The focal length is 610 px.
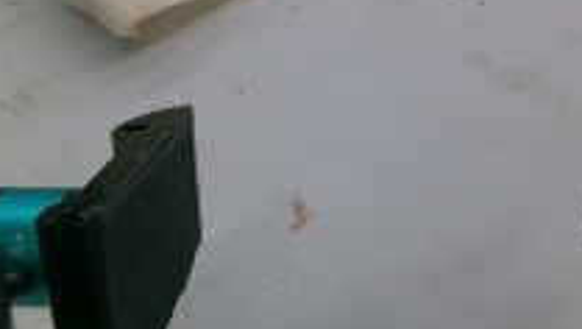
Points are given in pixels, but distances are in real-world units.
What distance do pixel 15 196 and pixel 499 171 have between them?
148 millimetres

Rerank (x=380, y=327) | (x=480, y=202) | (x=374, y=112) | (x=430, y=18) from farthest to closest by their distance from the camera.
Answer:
(x=430, y=18)
(x=374, y=112)
(x=480, y=202)
(x=380, y=327)

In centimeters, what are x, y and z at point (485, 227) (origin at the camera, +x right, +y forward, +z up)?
(5.8, 17.8, -1.9)

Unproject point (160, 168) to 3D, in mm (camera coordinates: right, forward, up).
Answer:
(-18, 88, 0)

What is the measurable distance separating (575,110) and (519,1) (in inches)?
2.33

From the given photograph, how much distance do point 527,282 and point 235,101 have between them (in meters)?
0.111

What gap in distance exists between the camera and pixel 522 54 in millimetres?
220

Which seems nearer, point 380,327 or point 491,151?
point 380,327

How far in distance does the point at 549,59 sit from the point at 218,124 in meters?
0.125

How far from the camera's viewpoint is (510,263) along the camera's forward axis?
0.171m

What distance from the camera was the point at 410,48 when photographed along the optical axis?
22.4cm

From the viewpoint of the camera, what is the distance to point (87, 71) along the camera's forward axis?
0.728 feet

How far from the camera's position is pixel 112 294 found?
7.4 cm

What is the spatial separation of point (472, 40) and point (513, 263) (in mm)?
93

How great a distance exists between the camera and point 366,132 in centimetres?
20.1

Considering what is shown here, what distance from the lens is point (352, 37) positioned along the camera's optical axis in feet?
0.748

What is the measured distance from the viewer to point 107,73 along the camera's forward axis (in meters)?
0.221

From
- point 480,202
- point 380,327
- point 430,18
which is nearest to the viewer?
point 380,327

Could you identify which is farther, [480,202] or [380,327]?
[480,202]

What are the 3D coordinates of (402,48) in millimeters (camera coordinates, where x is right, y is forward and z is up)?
(42, 224, 44)

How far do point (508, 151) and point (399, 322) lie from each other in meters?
0.069

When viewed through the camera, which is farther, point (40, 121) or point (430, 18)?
point (430, 18)

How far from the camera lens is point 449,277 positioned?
6.68 inches
